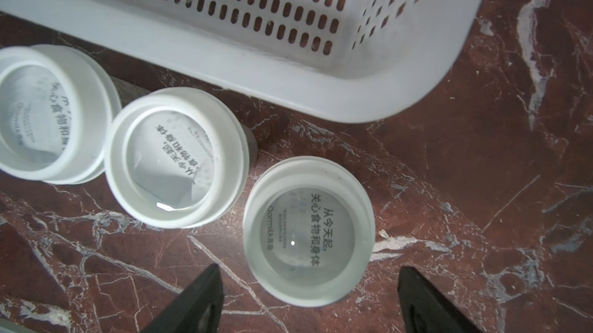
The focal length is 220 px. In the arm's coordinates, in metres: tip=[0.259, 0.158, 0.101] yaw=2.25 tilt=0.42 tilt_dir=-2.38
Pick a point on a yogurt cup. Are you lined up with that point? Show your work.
Yogurt cup: pixel (308, 211)
Going straight down, the gripper lands at: (311, 248)
Error right in the picture: about -0.002 m
Error up in the picture: about 0.020 m
Picture right, in the arm's axes = (cos(yaw), sin(yaw)) = (cos(2.25), sin(2.25)) = (-0.628, 0.778)
Picture up, in the arm's axes = (-sin(yaw), cos(yaw)) = (-0.778, -0.628)
Move = error right * picture right + error up * picture up = -0.002 * (-0.628, 0.778) + 0.020 * (-0.778, -0.628) = (-0.014, -0.014) m
Goal = tip + move = (0.259, 0.158) + (-0.014, -0.014) = (0.245, 0.144) m
Length of the move = sqrt((-0.014)^2 + (-0.014)^2) = 0.01980 m
Lined up (within 0.02 m)? 0.01980 < 0.02, so yes
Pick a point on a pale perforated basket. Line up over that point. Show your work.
Pale perforated basket: pixel (337, 39)
Going straight down, the gripper lands at: (311, 248)
Error right in the picture: about 0.016 m
Error up in the picture: about 0.128 m
Picture right, in the arm's axes = (cos(yaw), sin(yaw)) = (cos(2.25), sin(2.25)) = (-0.628, 0.778)
Picture up, in the arm's axes = (-sin(yaw), cos(yaw)) = (-0.778, -0.628)
Move = error right * picture right + error up * picture up = 0.016 * (-0.628, 0.778) + 0.128 * (-0.778, -0.628) = (-0.110, -0.068) m
Goal = tip + move = (0.259, 0.158) + (-0.110, -0.068) = (0.149, 0.090) m
Length of the move = sqrt((-0.110)^2 + (-0.068)^2) = 0.129 m
Lined up to begin with (within 0.02 m)? 0.129 >= 0.02, so no
